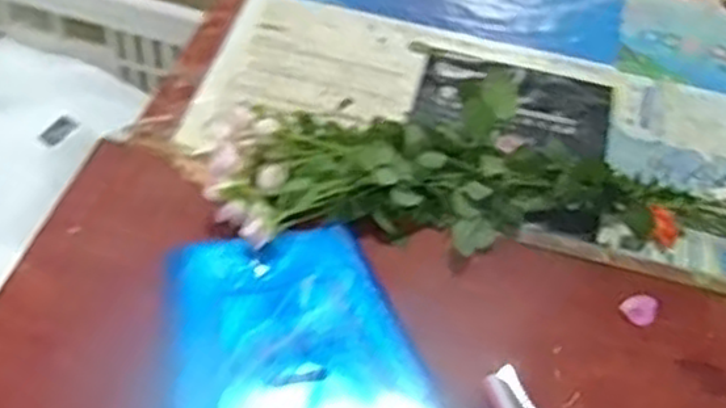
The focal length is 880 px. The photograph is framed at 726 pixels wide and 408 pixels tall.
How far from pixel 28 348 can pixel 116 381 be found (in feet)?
0.271

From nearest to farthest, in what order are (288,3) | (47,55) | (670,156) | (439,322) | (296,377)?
(296,377) → (439,322) → (670,156) → (288,3) → (47,55)

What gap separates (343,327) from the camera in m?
0.736

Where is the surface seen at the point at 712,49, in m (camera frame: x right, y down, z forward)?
(0.408, -0.179, 1.063)

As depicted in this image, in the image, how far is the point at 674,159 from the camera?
93.0 cm

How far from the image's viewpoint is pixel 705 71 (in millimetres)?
1031

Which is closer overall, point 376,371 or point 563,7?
point 376,371

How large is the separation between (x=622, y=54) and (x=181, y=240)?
56.3 centimetres

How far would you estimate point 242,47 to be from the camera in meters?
0.995

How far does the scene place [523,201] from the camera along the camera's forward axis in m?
0.848

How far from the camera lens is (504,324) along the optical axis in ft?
2.559

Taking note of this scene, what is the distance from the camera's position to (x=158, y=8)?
62.73 inches

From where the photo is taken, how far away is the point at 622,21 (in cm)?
108.2

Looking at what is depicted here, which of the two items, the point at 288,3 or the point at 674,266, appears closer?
the point at 674,266

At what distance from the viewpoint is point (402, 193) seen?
809mm

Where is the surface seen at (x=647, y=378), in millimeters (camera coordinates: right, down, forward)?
(243, 150, 747)

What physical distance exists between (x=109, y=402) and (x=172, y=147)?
29.1 cm

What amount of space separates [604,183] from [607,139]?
11.9 centimetres

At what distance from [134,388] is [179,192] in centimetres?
21.6

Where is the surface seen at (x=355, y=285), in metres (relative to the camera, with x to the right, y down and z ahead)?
(-0.007, 0.072, 0.763)

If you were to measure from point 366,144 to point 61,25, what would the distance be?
0.945 metres

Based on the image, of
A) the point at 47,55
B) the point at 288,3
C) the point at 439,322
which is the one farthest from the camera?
the point at 47,55

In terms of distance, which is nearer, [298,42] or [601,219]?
[601,219]
